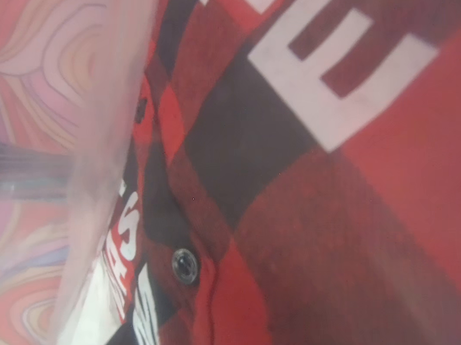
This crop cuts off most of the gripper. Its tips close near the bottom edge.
Lateral offset direction of the red-and-black plaid shirt @ (319,80) relative to the TCP: left or right? Answer in a sentence. To center on the red-and-black plaid shirt @ (319,80), the arm must translate right.
In this camera frame, is the red-and-black plaid shirt @ (319,80) above or below where the gripper is pointing, i.e. should it move up or down? Answer in a sentence. For the fingers to point right at the red-and-black plaid shirt @ (319,80), the wrist-cam view says move up.
Along the gripper's pointing direction, how far is the fingertip plane from the red-and-black plaid shirt @ (319,80)? Answer in a sentence. The red-and-black plaid shirt @ (319,80) lies ahead of the gripper tips, along the gripper axis, by 20 mm.
